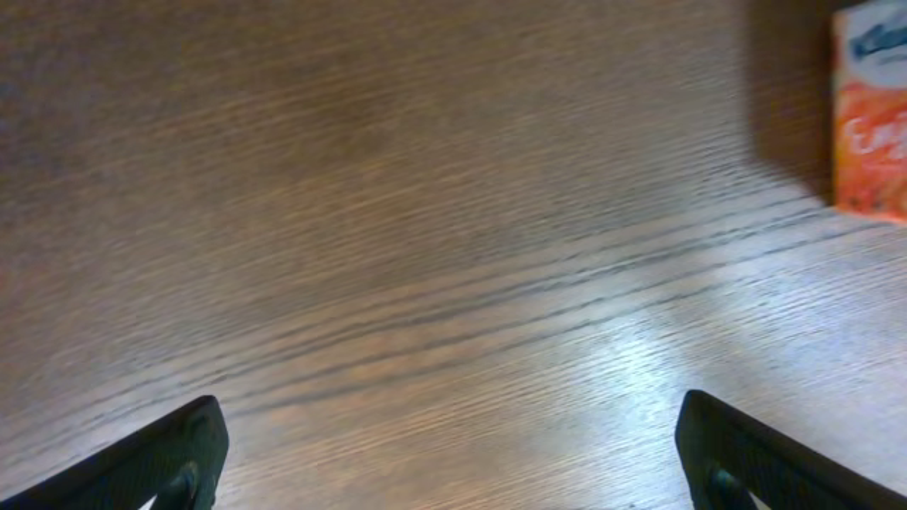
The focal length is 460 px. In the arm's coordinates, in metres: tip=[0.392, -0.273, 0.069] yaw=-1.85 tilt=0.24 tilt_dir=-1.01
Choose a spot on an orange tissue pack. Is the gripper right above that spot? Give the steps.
Orange tissue pack: pixel (870, 23)
Where the gripper would land: (418, 292)
Offset right in the picture ≈ 0.152 m
Offset up in the picture ≈ 0.093 m
Picture right, in the arm's axes = (cos(yaw), sin(yaw)) = (cos(-1.85), sin(-1.85)) = (-0.276, -0.961)
Picture up, in the arm's axes = (-sin(yaw), cos(yaw)) = (0.961, -0.276)
Move = offset right * picture right + offset up * picture up = 0.152 * (-0.276, -0.961) + 0.093 * (0.961, -0.276) = (0.047, -0.172) m
Target = tip + move = (0.392, -0.273) + (0.047, -0.172) = (0.439, -0.445) m
Distance to move = sqrt(0.047^2 + (-0.172)^2) = 0.178 m
Lined up (within 0.02 m)? 0.178 >= 0.02, so no
